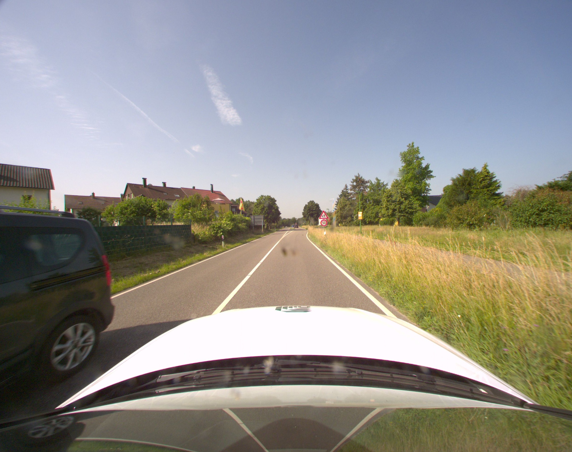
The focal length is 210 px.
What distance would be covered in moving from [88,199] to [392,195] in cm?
7221

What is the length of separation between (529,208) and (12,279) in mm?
21451

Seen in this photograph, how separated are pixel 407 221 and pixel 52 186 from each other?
5466 cm

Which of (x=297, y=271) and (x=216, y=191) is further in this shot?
(x=216, y=191)

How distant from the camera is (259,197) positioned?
212ft

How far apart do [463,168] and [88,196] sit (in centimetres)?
8345

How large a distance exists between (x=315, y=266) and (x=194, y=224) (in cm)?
1598

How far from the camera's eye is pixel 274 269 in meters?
7.40

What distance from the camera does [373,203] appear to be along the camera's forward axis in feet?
167

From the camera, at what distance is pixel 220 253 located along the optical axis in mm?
12985

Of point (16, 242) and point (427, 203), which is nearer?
point (16, 242)

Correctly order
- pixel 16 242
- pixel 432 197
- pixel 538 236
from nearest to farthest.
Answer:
1. pixel 16 242
2. pixel 538 236
3. pixel 432 197

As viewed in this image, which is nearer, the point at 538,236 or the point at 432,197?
the point at 538,236

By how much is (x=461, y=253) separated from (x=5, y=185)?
4538 centimetres

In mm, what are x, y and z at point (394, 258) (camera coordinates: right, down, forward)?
(2682, 867, 5513)

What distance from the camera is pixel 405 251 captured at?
5.25m

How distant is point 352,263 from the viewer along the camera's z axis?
23.9 ft

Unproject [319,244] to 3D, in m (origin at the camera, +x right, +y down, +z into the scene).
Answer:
(2.16, 1.40, 15.55)

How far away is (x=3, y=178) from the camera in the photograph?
90.9 ft

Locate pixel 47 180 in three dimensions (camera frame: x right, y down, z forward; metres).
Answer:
(-34.98, -6.26, 30.83)

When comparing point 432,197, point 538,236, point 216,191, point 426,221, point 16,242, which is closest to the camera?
point 16,242

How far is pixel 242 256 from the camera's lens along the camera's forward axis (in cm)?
1108

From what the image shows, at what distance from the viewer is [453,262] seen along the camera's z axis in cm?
426
